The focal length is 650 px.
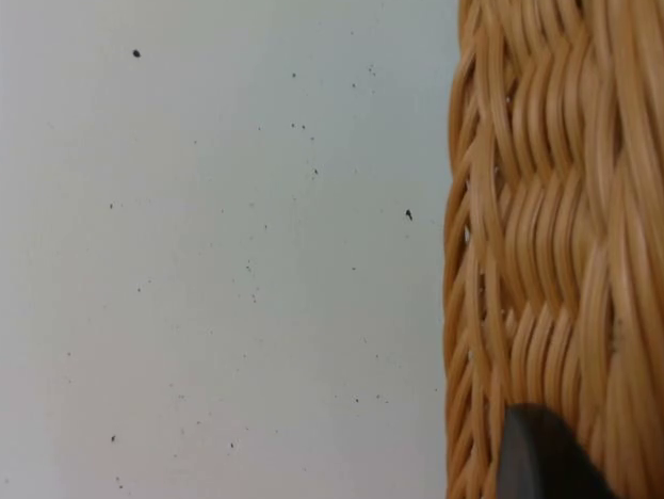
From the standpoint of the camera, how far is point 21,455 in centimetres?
18.9

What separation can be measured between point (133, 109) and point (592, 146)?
0.534 ft

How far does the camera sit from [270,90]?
0.238 meters

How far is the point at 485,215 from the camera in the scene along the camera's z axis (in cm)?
12.0

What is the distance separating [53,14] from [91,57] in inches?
0.66

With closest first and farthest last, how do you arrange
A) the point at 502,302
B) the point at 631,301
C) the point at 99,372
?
1. the point at 631,301
2. the point at 502,302
3. the point at 99,372

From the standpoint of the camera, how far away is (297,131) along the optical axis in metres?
0.240

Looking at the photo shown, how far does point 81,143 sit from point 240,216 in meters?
0.055

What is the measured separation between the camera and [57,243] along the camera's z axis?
0.661ft

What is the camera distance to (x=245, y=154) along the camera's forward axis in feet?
0.761

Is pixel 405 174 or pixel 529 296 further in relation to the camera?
pixel 405 174

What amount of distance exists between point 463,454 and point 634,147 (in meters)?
0.081

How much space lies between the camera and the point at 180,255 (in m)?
0.218

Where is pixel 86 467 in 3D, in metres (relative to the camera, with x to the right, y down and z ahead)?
(-0.073, 0.065, 0.197)

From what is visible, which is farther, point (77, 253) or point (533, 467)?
point (77, 253)

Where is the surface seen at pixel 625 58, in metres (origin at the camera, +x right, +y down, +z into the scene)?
(0.041, -0.027, 0.092)

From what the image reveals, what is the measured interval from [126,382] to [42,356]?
0.084 ft

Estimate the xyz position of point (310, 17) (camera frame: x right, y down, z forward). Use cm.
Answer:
(-0.8, -8.6, 24.6)

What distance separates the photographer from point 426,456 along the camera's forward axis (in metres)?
0.250

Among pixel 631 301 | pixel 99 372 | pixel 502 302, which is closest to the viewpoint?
pixel 631 301

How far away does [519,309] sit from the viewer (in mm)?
113

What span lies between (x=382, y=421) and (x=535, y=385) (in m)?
0.141

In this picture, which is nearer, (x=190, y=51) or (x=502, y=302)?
(x=502, y=302)
